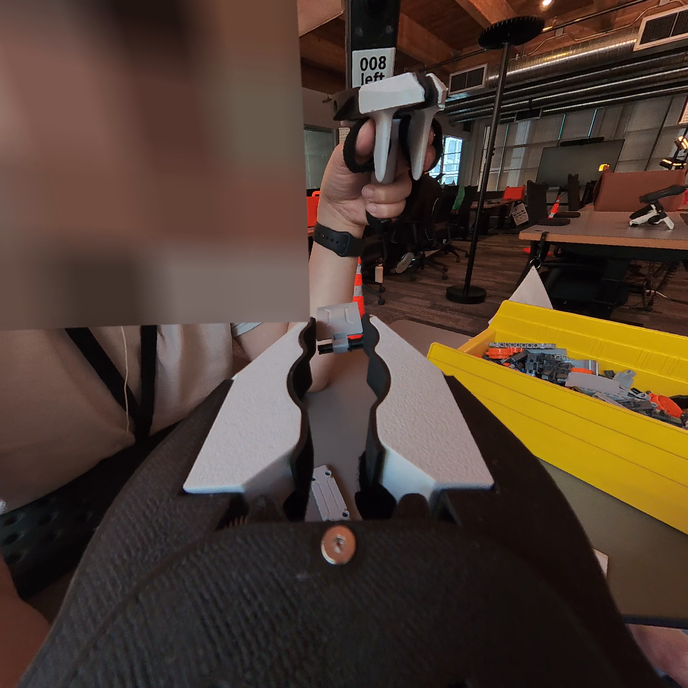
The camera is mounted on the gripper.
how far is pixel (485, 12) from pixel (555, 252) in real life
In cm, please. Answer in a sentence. A string stretched from pixel (555, 252) to pixel (485, 12) would measure 396.8cm.
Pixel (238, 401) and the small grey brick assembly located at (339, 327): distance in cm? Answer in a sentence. The estimated distance from the small grey brick assembly located at (339, 327) to pixel (238, 401) is 7.3cm.
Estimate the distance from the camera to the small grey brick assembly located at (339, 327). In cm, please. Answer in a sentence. The estimated depth of the small grey brick assembly located at (339, 327) from the camera is 14.8cm.
